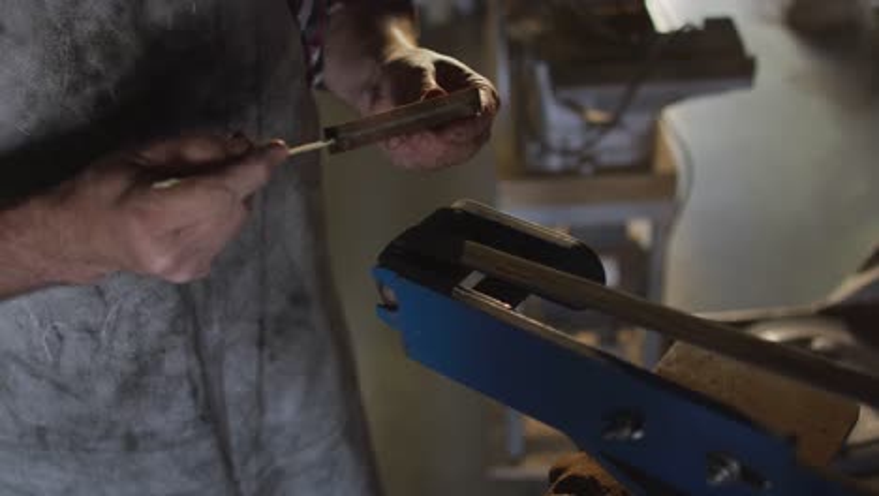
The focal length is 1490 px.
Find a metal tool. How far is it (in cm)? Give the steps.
Pixel: (385, 126)
Endpoints: (153, 186), (479, 100)
Span in the image = sqrt((479 - 153)**2 + (186 - 100)**2) = 337 px
True span ~ 25.0 cm
Distance = focal length * true span / span in the image = 1490 * 25.0 / 337 = 110.5 cm
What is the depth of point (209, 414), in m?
1.294
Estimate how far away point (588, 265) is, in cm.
103.8
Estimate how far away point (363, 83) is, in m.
1.354
